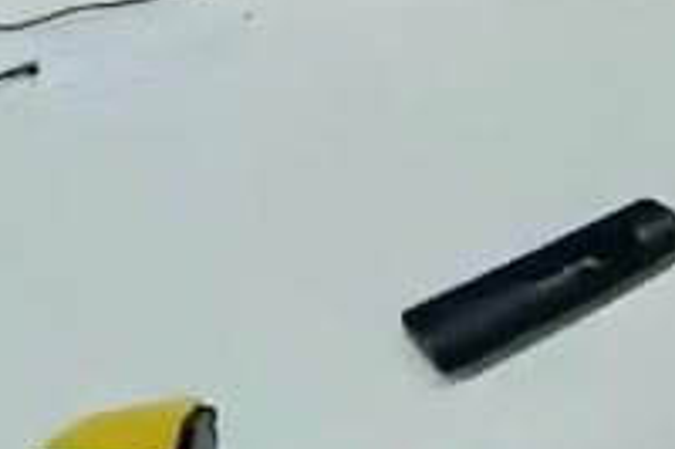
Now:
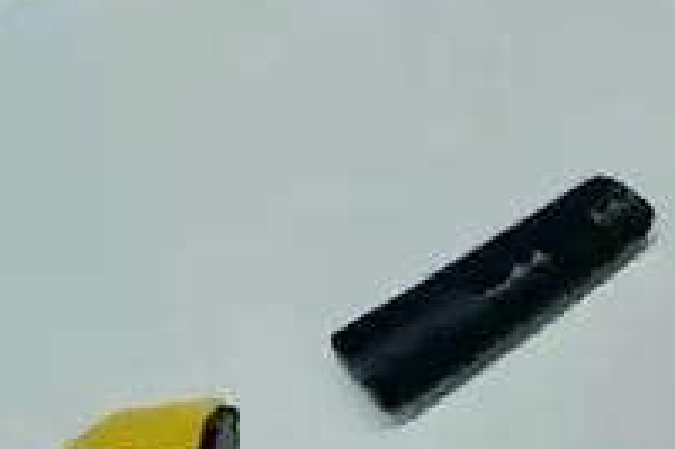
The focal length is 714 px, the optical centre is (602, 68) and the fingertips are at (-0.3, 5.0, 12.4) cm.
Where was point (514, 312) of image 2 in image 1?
[564, 301]
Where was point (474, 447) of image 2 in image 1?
[514, 409]
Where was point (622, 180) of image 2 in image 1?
[665, 203]
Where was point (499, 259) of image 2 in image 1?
[551, 260]
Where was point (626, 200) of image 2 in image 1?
[666, 219]
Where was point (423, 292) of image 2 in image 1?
[483, 282]
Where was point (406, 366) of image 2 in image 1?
[465, 338]
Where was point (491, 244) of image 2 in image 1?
[544, 249]
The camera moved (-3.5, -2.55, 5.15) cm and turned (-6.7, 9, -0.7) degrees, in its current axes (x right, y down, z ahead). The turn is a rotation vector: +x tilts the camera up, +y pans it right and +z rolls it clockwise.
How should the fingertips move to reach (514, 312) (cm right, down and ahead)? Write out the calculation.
Match in image 1: (564, 301)
Lens distortion: small
Without the rotation = (564, 301) rotated by (6.7, -9, 0.7) degrees = (450, 214)
Shift in y = 214 − 312 = -98 px
Pixels from centre = 214 − 68 = 146 px
Depth = (focal length × move down − pixels from centre × move ahead) ÷ shift = (714 × (-2.55) − 146 × 5.15) ÷ (-98) = (-1820.7 − 751.9) ÷ (-98) = -2572.6 ÷ (-98) = 26.3 cm
Right of the camera ≈ -3.4 cm
Down from the camera ≈ 9.3 cm
From the fingertips = (right, down, depth) − fingertips = (-3.4, 9.3, 26.3) − (-0.3, 5.0, 12.4) = (-3.1, 4.3, 13.9) cm
If I closed now, would that point be between the fingertips? no
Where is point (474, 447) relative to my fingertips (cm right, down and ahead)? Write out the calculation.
Match in image 1: (514, 409)
Lens distortion: too large to triangulate
Estimated depth ≈ 22.2 cm
Right of the camera ≈ -4.5 cm
Down from the camera ≈ 13.2 cm
From the fingertips = (right, down, depth) − fingertips = (-4.5, 13.2, 22.2) − (-0.3, 5.0, 12.4) = (-4.2, 8.2, 9.8) cm
If I closed now, would that point be between the fingertips? no
